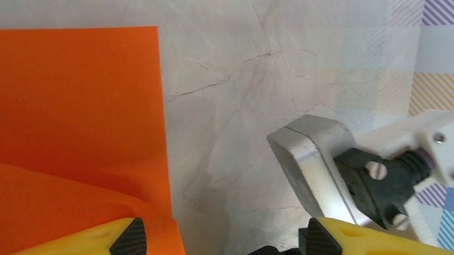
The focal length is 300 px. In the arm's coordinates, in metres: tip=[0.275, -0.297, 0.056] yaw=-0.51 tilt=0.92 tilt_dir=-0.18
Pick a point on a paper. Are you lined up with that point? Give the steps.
Paper: pixel (67, 105)
Going straight down, the gripper lands at: (149, 200)
Error right in the image ≈ -0.027 m
Error up in the image ≈ 0.041 m
Image right, in the arm's axes = (cos(yaw), sin(yaw)) = (cos(-0.51), sin(-0.51)) = (0.873, -0.488)
Image up, in the arm's axes = (-sin(yaw), cos(yaw)) = (0.488, 0.873)
Move = error right · image right + error up · image up = -0.027 · (0.873, -0.488) + 0.041 · (0.488, 0.873) = (-0.004, 0.049) m
New position = tip + move = (0.275, -0.297) + (-0.004, 0.049) = (0.271, -0.248) m
Distance to move = √((-0.004)² + 0.049²) = 0.049 m
Lined up (within 0.02 m)? 0.049 ≥ 0.02, so no
